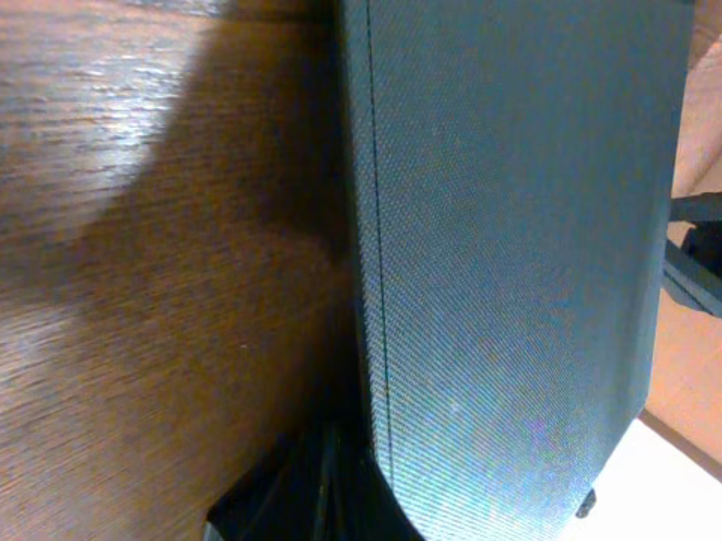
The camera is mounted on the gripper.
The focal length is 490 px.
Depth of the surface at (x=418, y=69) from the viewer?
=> 3.0 inches
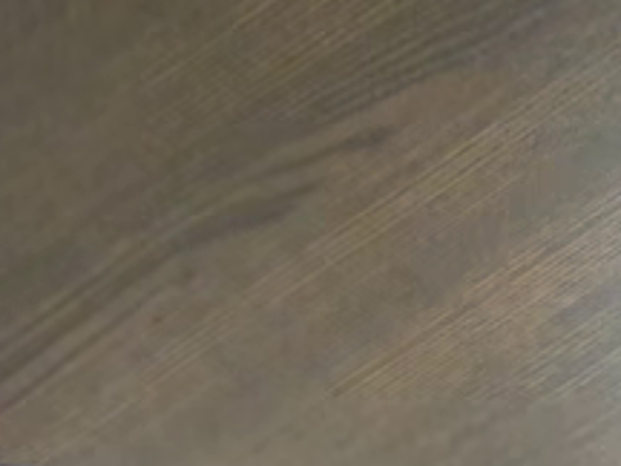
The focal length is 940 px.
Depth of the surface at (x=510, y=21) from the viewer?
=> 13.6 inches
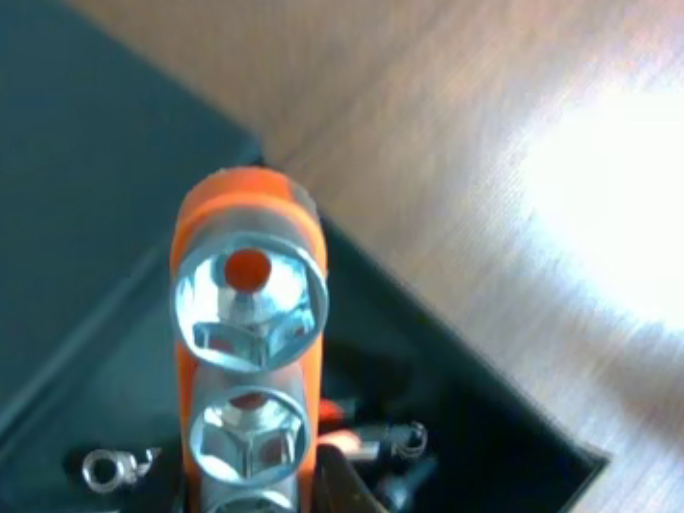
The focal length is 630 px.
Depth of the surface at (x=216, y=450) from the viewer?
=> 2.9 inches
